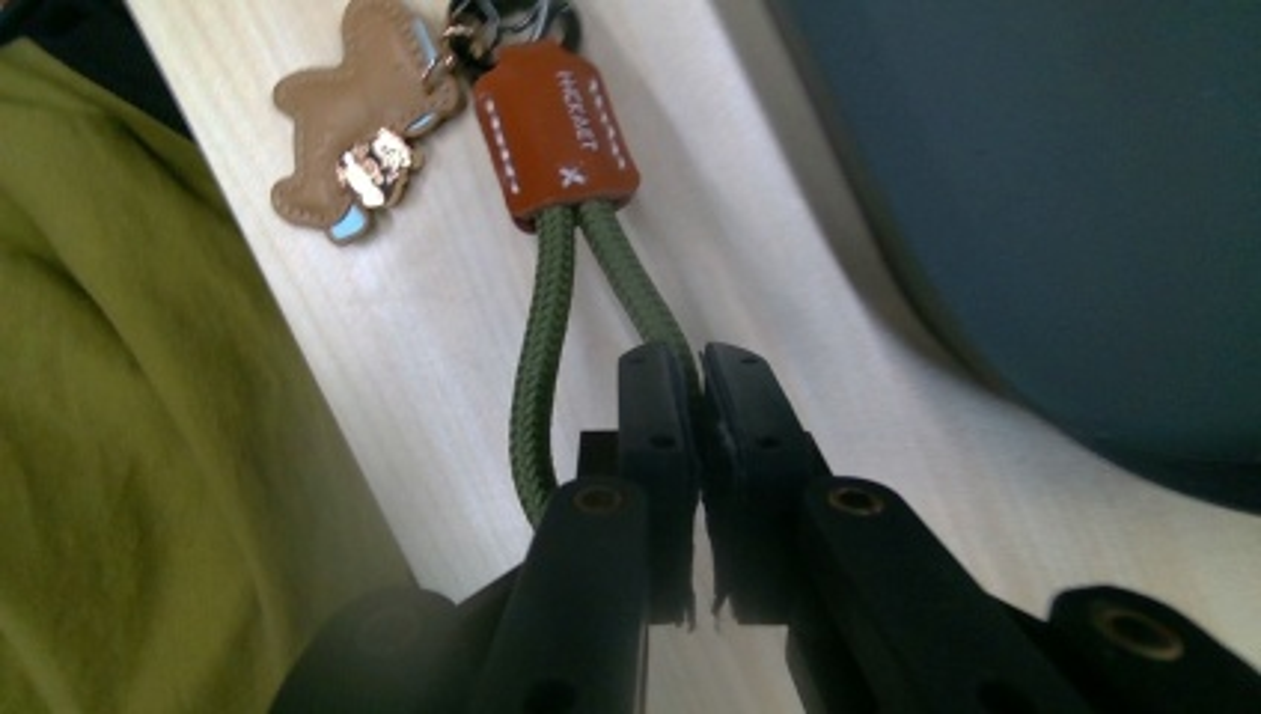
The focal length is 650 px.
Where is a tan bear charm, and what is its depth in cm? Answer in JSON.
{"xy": [370, 102], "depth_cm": 14.7}
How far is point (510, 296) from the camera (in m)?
0.152
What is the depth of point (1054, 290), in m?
0.130
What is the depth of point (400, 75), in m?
0.144
